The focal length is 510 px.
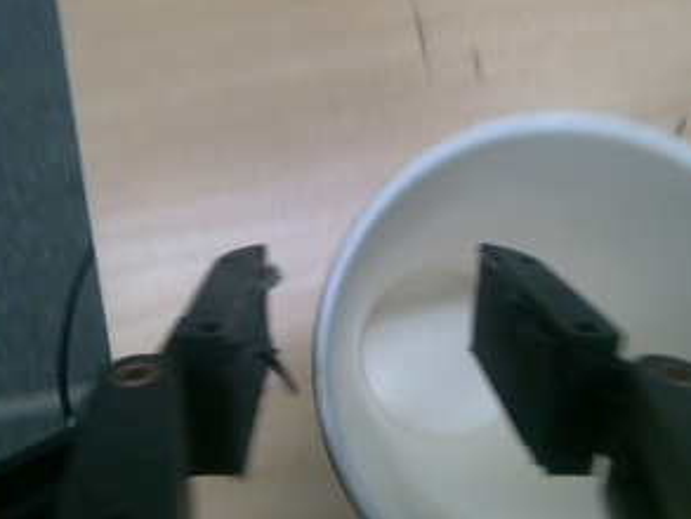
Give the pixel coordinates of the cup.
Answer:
[670,272]

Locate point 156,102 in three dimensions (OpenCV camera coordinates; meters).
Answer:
(-0.080, -0.066, 0.210)

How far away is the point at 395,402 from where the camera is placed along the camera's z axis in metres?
0.197

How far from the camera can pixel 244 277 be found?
9.1 centimetres

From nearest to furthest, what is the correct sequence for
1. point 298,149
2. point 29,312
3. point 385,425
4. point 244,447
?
point 244,447, point 385,425, point 298,149, point 29,312

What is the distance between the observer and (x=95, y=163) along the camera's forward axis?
205mm

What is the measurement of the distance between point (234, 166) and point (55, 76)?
3.215 ft

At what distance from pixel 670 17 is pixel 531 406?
0.226 metres

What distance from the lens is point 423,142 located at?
214 millimetres

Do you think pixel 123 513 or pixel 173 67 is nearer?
pixel 123 513

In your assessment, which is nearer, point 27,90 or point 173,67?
point 173,67

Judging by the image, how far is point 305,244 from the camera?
0.204m

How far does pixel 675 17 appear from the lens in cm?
22.9

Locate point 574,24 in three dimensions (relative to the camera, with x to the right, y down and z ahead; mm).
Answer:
(99, -102, 226)

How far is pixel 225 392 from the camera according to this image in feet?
0.236

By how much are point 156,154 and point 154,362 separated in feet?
0.523

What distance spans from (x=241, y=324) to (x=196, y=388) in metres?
0.012

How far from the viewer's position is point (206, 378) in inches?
2.80
